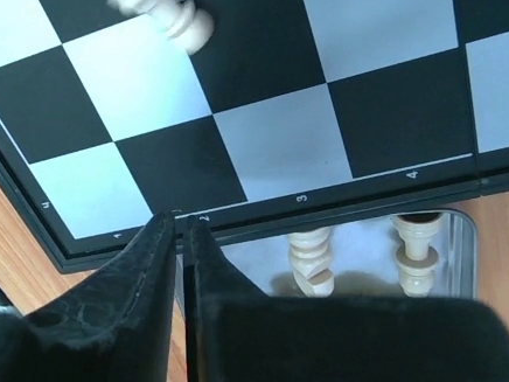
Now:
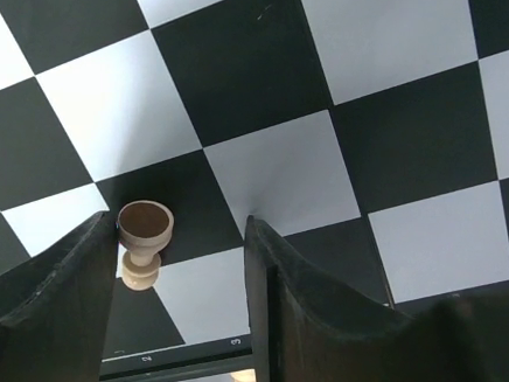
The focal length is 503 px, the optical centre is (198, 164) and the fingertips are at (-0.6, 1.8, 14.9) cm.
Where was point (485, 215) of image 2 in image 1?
out of view
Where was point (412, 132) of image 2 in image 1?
out of view
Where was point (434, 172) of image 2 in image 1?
out of view
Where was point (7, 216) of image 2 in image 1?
[68, 51]
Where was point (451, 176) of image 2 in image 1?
out of view
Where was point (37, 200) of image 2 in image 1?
[98, 31]
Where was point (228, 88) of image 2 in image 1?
out of view
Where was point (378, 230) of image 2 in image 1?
[475, 64]
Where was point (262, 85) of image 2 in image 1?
out of view
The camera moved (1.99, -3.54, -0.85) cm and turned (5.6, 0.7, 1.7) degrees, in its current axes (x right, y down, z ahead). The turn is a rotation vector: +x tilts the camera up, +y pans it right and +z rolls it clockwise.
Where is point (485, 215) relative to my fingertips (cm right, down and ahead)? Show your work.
In image 1: out of view, so can't triangulate
Estimated depth ≈ 14.0 cm
Right of the camera = (x - centre x) × depth / focal length = (485 - 198) × 14.0 / 503 = 8.0 cm
Down from the camera = (y - centre y) × depth / focal length = (215 - 164) × 14.0 / 503 = 1.4 cm
Offset = (right, down, depth) - fingertips = (8.0, 1.4, 14.0) - (-0.6, 1.8, 14.9) = (8.6, -0.4, -0.9) cm
Would the fingertips close on that exact spot? no
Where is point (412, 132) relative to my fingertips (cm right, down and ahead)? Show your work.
In image 1: out of view, so can't triangulate
Estimated depth ≈ 13.1 cm
Right of the camera = (x - centre x) × depth / focal length = (412 - 198) × 13.1 / 503 = 5.6 cm
Down from the camera = (y - centre y) × depth / focal length = (132 - 164) × 13.1 / 503 = -0.8 cm
Offset = (right, down, depth) - fingertips = (5.6, -0.8, 13.1) - (-0.6, 1.8, 14.9) = (6.2, -2.6, -1.8) cm
Would the fingertips close on that exact spot? no
